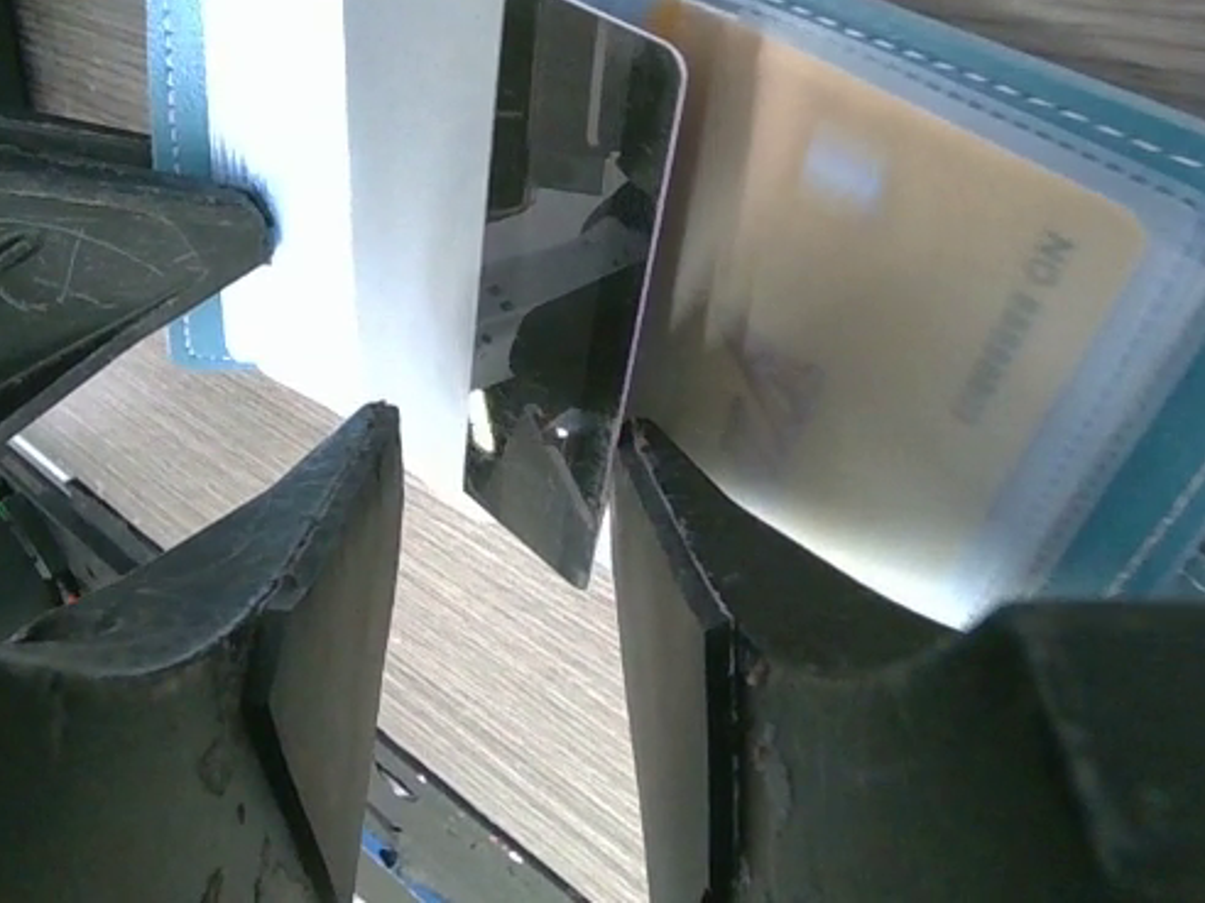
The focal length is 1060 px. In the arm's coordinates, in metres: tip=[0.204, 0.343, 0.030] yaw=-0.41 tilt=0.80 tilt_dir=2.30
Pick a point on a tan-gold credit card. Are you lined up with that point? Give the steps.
Tan-gold credit card: at (890, 267)
Going straight down, the gripper lands at: (524, 425)
Offset right in the image ~ 0.044 m
Offset up in the image ~ 0.041 m
Image right, in the arm's axes = (cos(yaw), sin(yaw)) = (cos(-0.41), sin(-0.41)) = (0.917, -0.399)
Image up, in the arm's axes = (-sin(yaw), cos(yaw)) = (0.399, 0.917)
Move = offset right * image right + offset up * image up = 0.044 * (0.917, -0.399) + 0.041 * (0.399, 0.917) = (0.057, 0.020) m
Goal = tip + move = (0.204, 0.343) + (0.057, 0.020) = (0.261, 0.363) m
Distance to move = sqrt(0.057**2 + 0.020**2) = 0.060 m
Lined up (within 0.02 m)? 0.060 >= 0.02, so no
